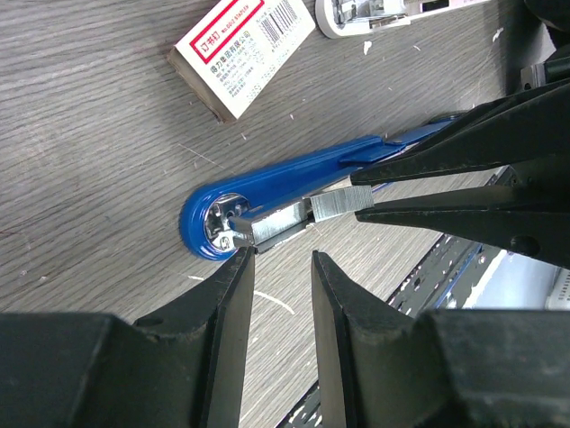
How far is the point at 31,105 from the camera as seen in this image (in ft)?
0.392

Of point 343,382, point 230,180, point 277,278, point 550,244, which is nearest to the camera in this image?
point 343,382

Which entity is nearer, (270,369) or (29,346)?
(29,346)

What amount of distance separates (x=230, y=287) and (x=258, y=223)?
5.3cm

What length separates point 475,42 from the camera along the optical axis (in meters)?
0.339

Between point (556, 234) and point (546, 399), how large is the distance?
107 mm

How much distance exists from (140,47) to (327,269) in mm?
113

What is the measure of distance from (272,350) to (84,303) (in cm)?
11.3

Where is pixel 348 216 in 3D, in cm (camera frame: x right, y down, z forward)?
(4.3, 0.2, 24.4)

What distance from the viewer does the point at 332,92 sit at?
0.709ft

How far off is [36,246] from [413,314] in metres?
0.304

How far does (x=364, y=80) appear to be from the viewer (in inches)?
9.22

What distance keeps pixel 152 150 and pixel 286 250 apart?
0.096 m

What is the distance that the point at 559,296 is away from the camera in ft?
2.265

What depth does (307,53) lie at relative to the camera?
0.650 feet

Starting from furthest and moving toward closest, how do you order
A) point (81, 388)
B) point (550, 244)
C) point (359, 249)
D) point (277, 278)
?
point (359, 249) > point (277, 278) > point (550, 244) > point (81, 388)

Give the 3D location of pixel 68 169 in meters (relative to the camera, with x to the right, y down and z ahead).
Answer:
(-0.080, -0.016, 0.129)

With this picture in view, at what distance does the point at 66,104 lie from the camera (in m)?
0.126

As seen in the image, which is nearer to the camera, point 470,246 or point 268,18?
point 268,18

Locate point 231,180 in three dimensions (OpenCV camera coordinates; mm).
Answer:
(-26, -16, 171)

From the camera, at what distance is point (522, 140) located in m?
0.115

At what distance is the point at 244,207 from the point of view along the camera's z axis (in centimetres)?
17.3

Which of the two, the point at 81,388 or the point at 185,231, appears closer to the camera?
the point at 81,388
